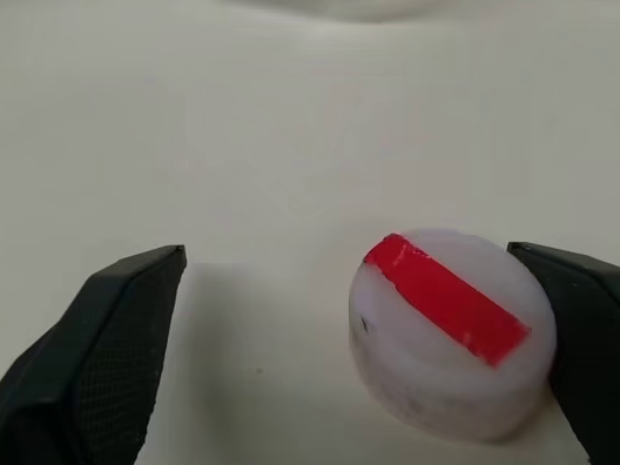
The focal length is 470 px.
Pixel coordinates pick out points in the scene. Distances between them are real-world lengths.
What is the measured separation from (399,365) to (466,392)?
0.011 m

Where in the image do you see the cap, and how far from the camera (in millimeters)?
[450,332], 79 millimeters

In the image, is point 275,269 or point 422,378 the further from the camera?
point 275,269

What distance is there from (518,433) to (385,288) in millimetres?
38

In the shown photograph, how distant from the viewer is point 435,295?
0.271ft

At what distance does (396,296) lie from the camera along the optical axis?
0.084m

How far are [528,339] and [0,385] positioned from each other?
8.0 cm

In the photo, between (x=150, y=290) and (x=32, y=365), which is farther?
(x=150, y=290)

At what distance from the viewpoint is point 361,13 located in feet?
0.555

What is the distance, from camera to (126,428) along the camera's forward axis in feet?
0.228

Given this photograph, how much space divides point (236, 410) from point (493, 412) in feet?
0.157

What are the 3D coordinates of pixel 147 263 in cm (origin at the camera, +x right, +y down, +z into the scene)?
(-2.9, 0.6, 8.2)

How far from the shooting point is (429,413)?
0.273 feet

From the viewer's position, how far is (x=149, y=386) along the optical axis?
0.079 metres

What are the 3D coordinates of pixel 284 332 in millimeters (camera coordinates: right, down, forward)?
(-6, 22, 102)

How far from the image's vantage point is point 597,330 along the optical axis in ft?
0.237

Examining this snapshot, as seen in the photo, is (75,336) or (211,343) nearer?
(75,336)

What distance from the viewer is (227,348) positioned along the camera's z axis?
0.330ft
